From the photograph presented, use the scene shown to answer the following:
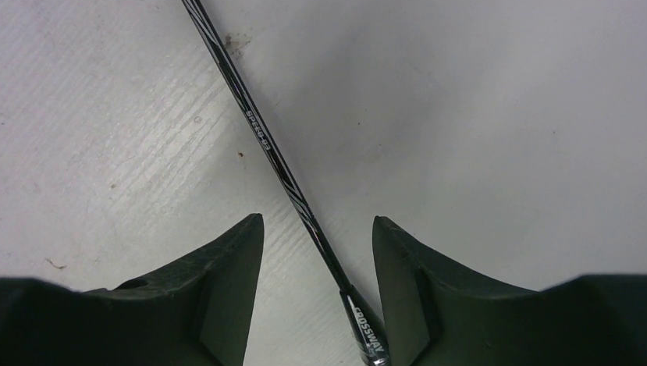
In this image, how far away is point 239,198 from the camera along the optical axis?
0.573 feet

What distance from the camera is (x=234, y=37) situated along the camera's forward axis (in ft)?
0.50

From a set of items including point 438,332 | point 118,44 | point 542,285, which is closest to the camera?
point 438,332

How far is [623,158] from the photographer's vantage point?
19.8cm

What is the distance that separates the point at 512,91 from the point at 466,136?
3.3cm

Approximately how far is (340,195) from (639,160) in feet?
0.60

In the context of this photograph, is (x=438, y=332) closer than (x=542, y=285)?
Yes

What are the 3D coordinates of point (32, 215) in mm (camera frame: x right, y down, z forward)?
(-142, 16, 163)

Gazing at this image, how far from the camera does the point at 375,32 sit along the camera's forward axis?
159 millimetres

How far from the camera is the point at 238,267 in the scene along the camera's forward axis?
0.350 ft

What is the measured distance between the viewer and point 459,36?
0.16 m

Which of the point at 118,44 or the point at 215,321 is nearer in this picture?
the point at 215,321

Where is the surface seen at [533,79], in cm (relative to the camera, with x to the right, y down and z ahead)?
(11.1, -5.4, 17.6)

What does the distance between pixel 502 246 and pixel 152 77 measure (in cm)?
21.3

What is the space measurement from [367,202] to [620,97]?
0.15 meters

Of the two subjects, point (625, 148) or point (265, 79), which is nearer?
point (265, 79)

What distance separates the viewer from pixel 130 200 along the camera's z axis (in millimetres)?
167

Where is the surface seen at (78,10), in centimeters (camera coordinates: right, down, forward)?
(-10.3, -7.2, 14.0)

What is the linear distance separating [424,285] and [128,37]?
154mm

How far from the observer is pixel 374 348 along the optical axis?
0.711 feet

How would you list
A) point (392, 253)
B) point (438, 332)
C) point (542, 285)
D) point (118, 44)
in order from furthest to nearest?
point (542, 285) → point (118, 44) → point (392, 253) → point (438, 332)

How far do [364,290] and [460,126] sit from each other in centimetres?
10.9

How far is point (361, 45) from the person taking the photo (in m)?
0.16
